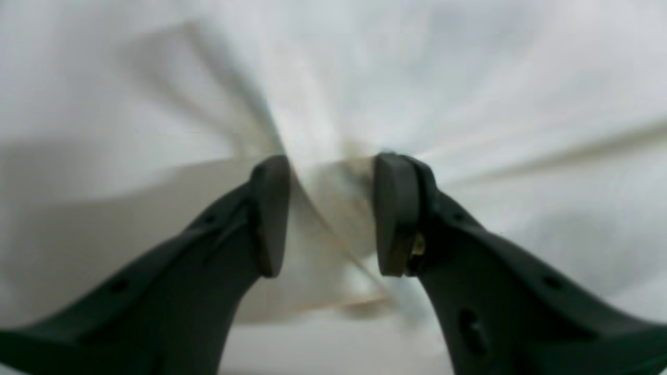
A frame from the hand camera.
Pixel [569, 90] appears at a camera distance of 4.3 in.
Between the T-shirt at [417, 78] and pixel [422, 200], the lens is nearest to pixel [422, 200].
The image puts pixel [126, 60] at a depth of 5.5 in.
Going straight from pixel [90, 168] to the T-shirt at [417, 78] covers 7.2 in.
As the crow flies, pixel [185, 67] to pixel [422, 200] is 5.0 in.
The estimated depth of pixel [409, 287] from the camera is 5.6 in.
